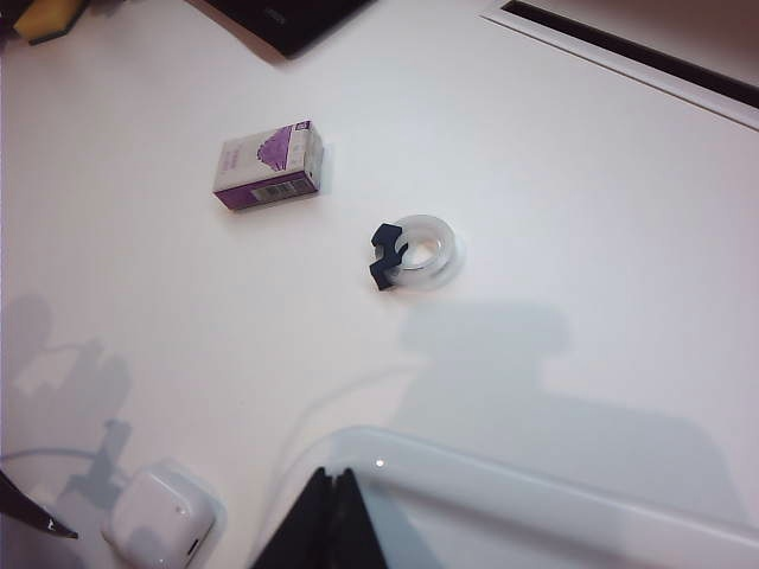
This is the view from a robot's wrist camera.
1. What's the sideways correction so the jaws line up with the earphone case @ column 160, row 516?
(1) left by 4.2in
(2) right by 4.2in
1
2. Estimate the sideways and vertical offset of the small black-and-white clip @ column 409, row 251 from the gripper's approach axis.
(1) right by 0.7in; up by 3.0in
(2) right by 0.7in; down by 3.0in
2
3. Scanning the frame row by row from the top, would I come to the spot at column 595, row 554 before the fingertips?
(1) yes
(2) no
2
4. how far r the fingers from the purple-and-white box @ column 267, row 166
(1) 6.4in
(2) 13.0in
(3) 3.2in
2
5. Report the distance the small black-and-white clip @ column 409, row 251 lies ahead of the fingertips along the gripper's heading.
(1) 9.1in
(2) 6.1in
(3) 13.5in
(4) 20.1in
1
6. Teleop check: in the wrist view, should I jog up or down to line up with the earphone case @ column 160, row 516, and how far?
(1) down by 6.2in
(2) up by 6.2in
1
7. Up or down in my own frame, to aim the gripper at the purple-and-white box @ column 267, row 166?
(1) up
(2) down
2
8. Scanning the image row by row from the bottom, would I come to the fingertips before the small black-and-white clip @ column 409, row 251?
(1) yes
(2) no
1
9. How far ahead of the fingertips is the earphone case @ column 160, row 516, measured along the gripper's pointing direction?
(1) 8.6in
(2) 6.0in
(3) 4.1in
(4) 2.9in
3
